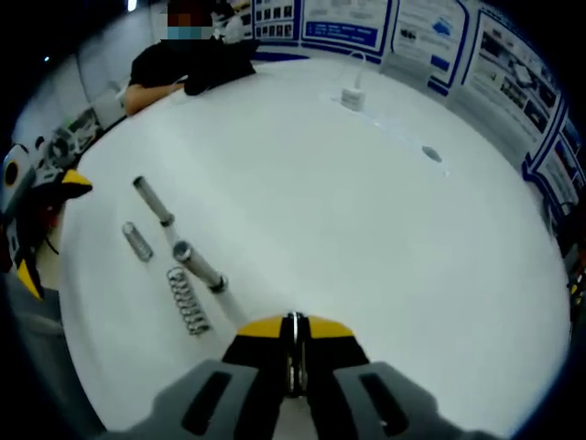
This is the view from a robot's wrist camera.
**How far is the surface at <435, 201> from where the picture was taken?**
187 millimeters, roughly.

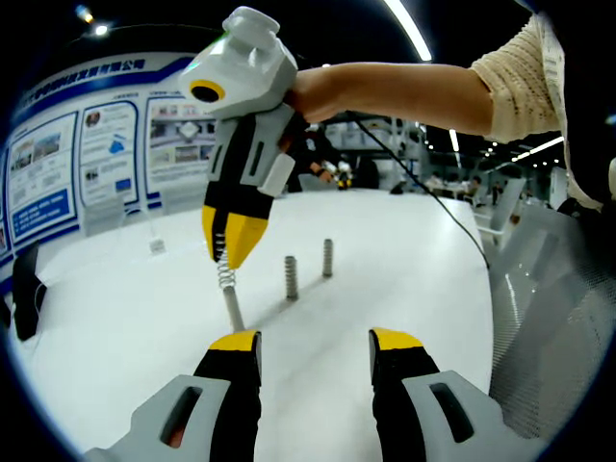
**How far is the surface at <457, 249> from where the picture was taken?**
390 millimeters, roughly.

